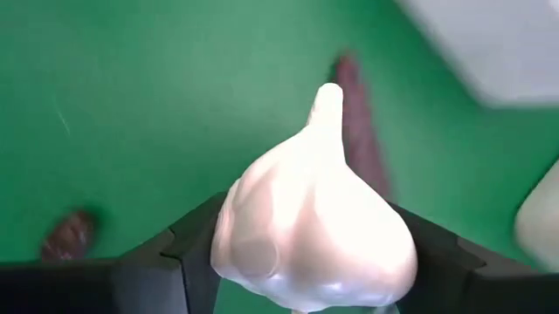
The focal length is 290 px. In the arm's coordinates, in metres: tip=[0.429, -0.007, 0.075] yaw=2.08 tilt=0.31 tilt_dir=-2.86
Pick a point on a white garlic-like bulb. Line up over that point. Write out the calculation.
White garlic-like bulb: pixel (312, 235)
Where the gripper would land: (308, 207)
Error right in the image: about -0.006 m
Error up in the image: about 0.001 m
Image right, in the arm's axes = (cos(yaw), sin(yaw)) = (cos(2.08), sin(2.08)) = (-0.487, 0.873)
Image up, in the arm's axes = (-sin(yaw), cos(yaw)) = (-0.873, -0.487)
Move = error right * image right + error up * image up = -0.006 * (-0.487, 0.873) + 0.001 * (-0.873, -0.487) = (0.002, -0.006) m
New position = tip + move = (0.429, -0.007) + (0.002, -0.006) = (0.431, -0.013) m
Length of the move = sqrt(0.002^2 + (-0.006)^2) = 0.006 m
Lined up already (within 0.02 m)? 0.006 < 0.02, so yes
